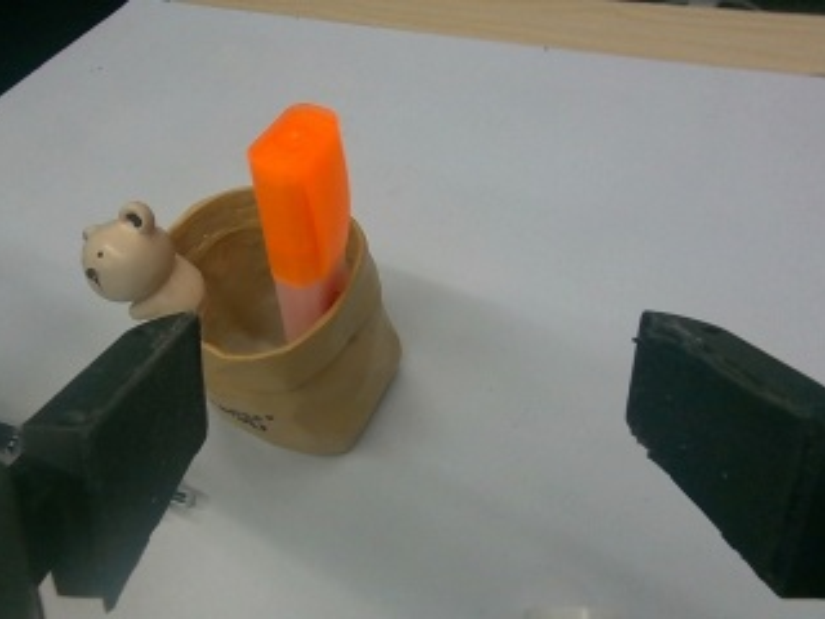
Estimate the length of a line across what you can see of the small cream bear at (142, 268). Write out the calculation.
Actual span ~ 2.4 cm
Edge pixels: (104, 299), (171, 246)
Span in pixels = sqrt((171 - 104)**2 + (299 - 246)**2) = 85 px
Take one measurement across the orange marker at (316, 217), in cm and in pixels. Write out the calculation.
Actual span ~ 2.2 cm
Edge pixels: (264, 227), (350, 211)
Span in pixels = sqrt((350 - 264)**2 + (227 - 211)**2) = 87 px
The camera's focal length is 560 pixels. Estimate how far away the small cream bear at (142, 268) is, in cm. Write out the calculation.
Distance from the camera = focal length * actual span / span in pixels = 560 * 2.4 / 85 = 15.8 cm
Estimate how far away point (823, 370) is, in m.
0.194
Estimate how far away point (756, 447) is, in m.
0.071
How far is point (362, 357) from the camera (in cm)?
18.4
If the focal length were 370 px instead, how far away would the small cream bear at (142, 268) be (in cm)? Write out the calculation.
Distance from the camera = focal length * actual span / span in pixels = 370 * 2.4 / 85 = 10.4 cm
